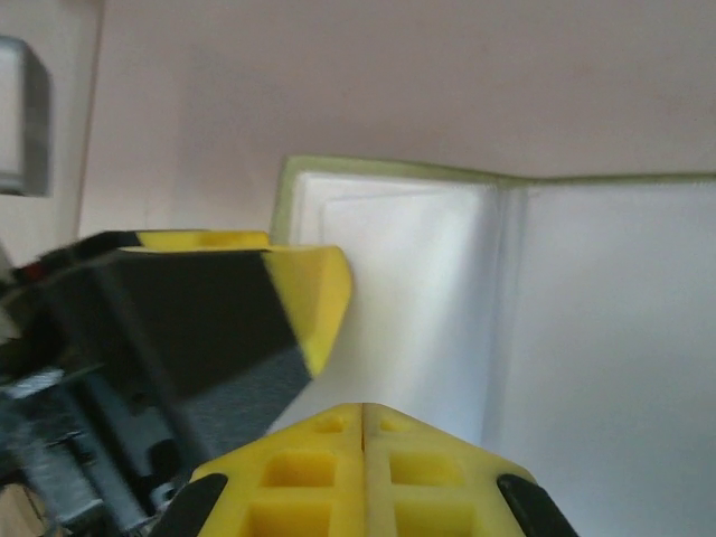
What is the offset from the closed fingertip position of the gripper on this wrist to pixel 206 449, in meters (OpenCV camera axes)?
(-0.036, 0.008, 0.007)

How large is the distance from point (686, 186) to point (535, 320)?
5.4cm

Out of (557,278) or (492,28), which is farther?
(492,28)

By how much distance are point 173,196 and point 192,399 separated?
26.8cm

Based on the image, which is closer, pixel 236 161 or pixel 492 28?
pixel 492 28

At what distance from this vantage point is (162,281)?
0.094m

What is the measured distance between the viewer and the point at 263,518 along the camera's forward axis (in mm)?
61

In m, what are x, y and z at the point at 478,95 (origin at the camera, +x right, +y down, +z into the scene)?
(0.045, -0.063, 0.159)

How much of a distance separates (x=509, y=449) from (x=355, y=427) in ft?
0.281

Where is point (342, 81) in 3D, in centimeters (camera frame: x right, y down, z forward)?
(-0.6, -9.0, 21.0)

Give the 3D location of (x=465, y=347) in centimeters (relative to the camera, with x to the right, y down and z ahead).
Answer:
(3.9, 2.8, 15.5)

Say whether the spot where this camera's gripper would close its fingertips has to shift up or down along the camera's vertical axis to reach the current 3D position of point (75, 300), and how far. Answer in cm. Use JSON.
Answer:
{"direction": "up", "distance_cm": 2.7}

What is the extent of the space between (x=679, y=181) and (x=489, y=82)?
0.071 metres

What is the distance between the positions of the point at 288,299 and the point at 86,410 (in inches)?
2.02

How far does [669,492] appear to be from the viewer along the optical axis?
11.2 cm

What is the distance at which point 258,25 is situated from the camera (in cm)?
26.6

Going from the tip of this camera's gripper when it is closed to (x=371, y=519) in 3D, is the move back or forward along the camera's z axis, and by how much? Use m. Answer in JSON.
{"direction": "back", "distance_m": 0.039}

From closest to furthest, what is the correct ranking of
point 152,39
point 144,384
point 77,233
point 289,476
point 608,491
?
point 289,476 → point 144,384 → point 608,491 → point 152,39 → point 77,233

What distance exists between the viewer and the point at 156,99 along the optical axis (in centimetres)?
37.3

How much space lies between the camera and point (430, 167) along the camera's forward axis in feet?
0.562

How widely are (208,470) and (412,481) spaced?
1.31 inches

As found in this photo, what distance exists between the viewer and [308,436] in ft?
0.249

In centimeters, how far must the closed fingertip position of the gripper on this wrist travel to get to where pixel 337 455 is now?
2.4

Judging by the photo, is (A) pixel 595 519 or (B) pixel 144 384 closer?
(B) pixel 144 384

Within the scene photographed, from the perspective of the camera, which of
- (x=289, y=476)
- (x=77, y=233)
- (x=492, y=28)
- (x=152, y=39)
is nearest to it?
(x=289, y=476)

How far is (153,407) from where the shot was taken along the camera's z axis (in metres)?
0.105

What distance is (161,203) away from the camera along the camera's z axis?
34.8 centimetres
